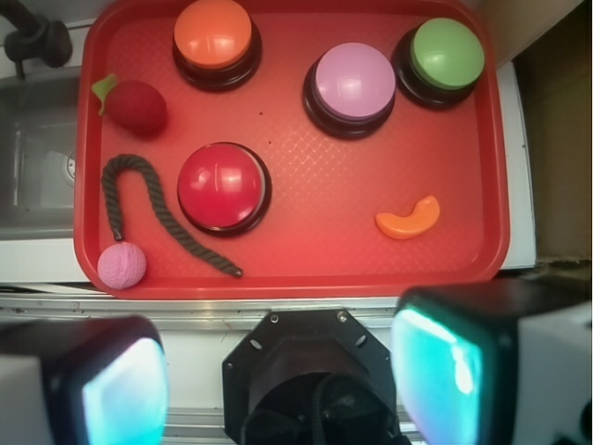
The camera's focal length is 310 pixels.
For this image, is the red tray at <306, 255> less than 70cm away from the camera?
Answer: yes
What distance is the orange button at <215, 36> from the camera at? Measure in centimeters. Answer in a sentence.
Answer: It's roughly 26.6cm from the lens.
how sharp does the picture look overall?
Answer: a bit soft and slightly blurry
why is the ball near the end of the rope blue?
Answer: it isn't blue, the ball is pink.
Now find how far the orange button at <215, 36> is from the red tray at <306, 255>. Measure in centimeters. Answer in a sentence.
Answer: I'd say 21.5cm.
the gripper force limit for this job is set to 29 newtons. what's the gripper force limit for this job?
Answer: 29 newtons
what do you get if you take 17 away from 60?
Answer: 43
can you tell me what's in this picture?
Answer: a red tray seen from above holds four colourful round buttons, a dark rope, a pink ball, an orange curved piece and a red toy with a green top, with a sink to the left and gripper parts at the bottom.
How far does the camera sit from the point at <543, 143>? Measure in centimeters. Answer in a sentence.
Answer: It's roughly 29.3cm from the lens.
